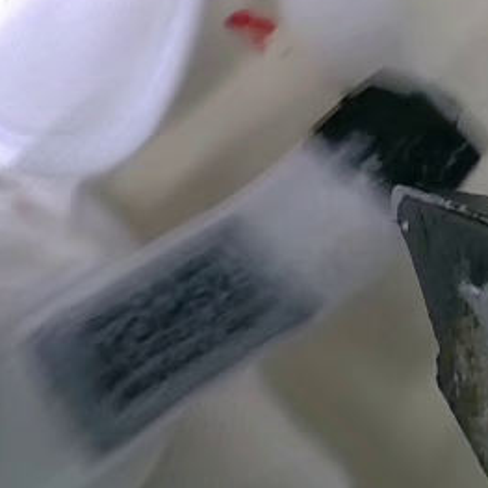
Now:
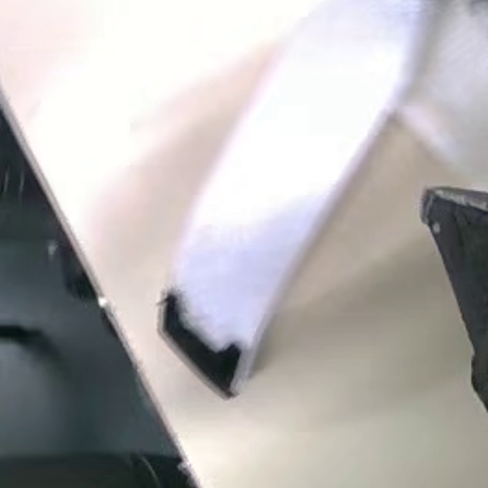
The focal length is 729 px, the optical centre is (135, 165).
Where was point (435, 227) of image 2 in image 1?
on the gripper
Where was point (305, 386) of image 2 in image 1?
out of view
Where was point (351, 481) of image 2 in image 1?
out of view
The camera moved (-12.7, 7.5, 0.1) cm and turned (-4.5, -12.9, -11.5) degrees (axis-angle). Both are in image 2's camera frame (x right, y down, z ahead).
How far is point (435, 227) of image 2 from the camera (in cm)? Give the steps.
Same point in image 1: it moves with the camera, so can't triangulate
Estimated depth ≈ 10.3 cm
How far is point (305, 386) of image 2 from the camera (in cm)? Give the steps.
Same point in image 1: out of view, so can't triangulate
Estimated depth ≈ 16.0 cm
